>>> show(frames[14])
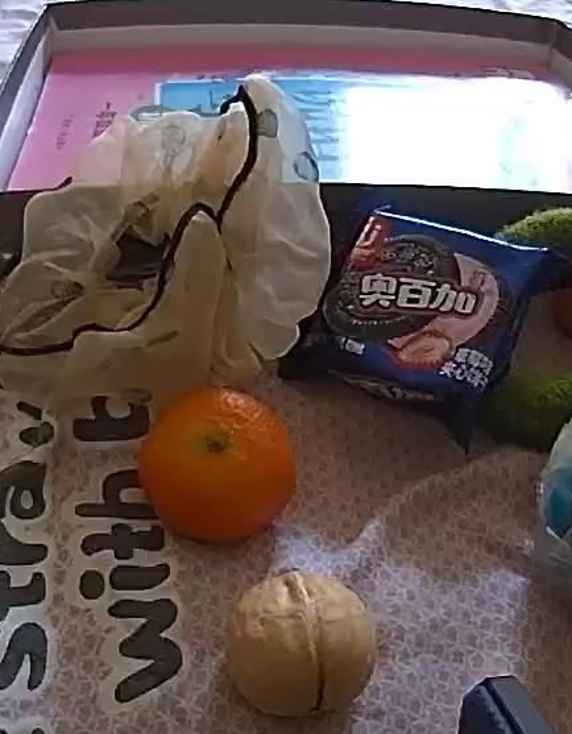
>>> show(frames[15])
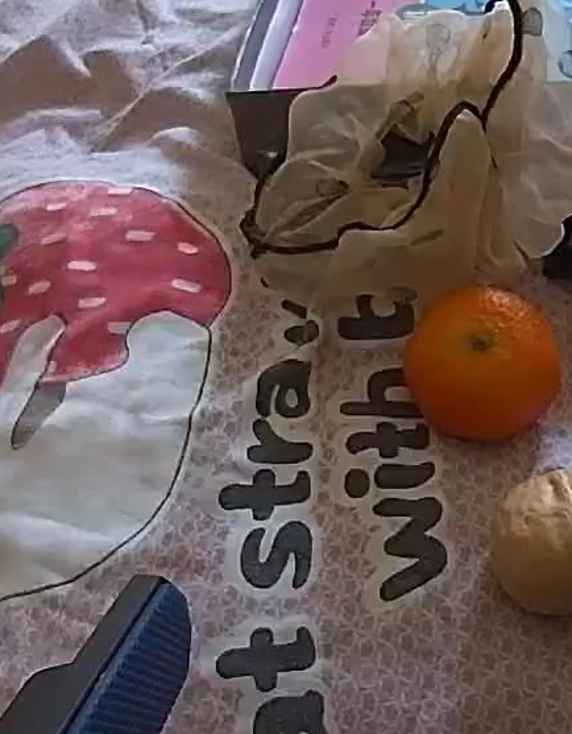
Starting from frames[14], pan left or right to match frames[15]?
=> Left
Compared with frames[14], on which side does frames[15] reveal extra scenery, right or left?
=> Left
